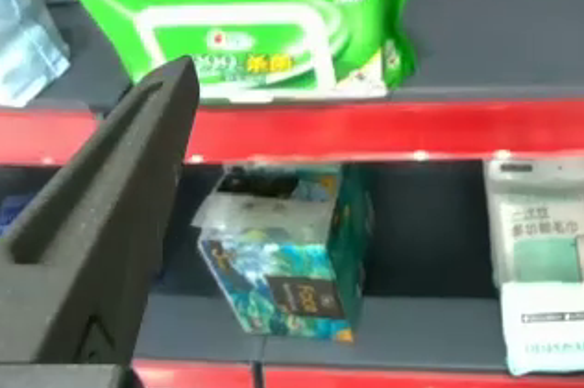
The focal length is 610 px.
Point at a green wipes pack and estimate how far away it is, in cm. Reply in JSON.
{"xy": [255, 6], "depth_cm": 34.5}
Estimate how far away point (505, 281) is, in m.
0.65
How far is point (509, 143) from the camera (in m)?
0.40
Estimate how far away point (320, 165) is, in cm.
63.6
